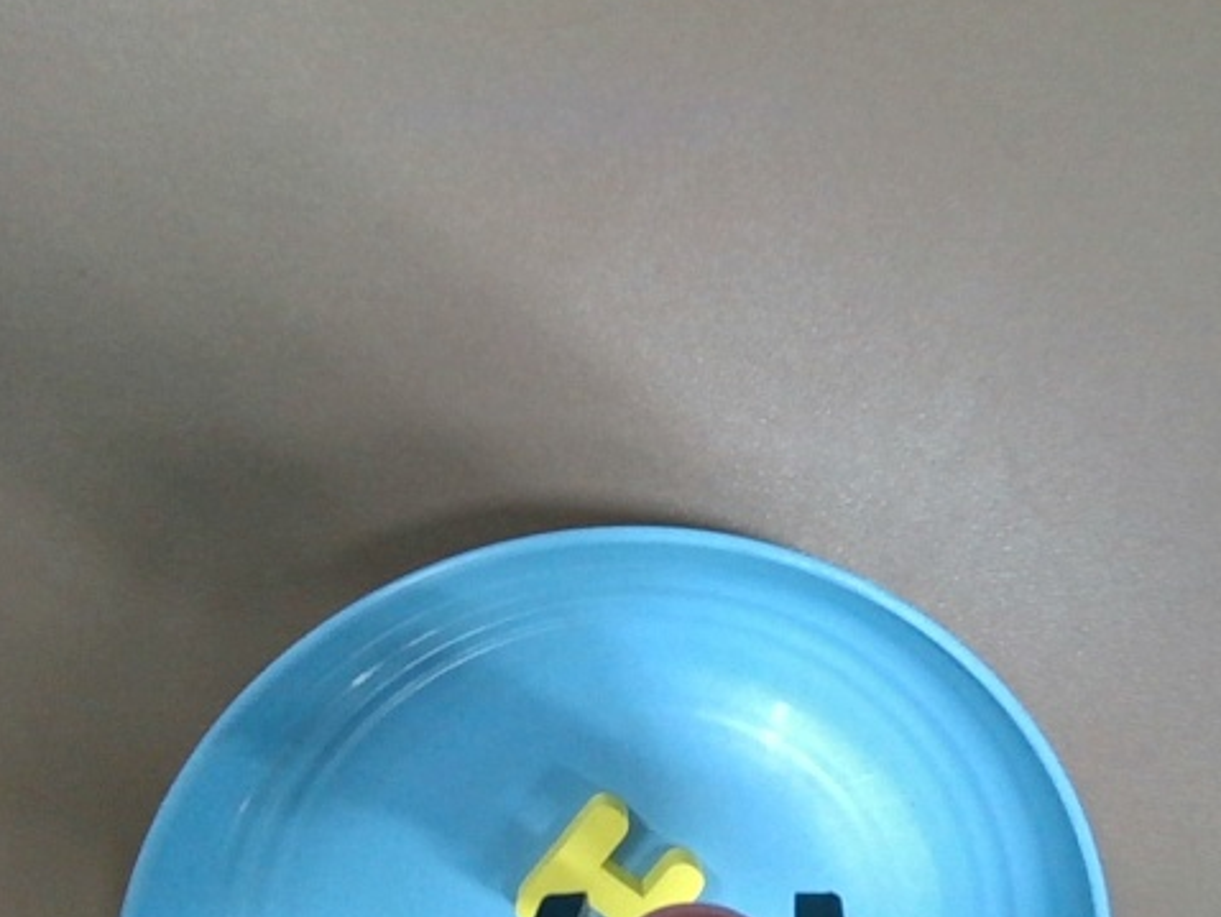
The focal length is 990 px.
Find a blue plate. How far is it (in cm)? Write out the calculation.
Position in the image: (788, 721)
Opposite edges: (148, 836), (1060, 770)
Apparent span = √((1060 - 148)² + (836 - 770)²) = 914 px
Real span ≈ 17.4 cm
Distance = focal length × real span / apparent span = 990 × 17.4 / 914 = 18.8 cm
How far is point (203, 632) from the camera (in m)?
0.199
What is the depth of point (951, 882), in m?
0.217
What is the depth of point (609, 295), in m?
0.200
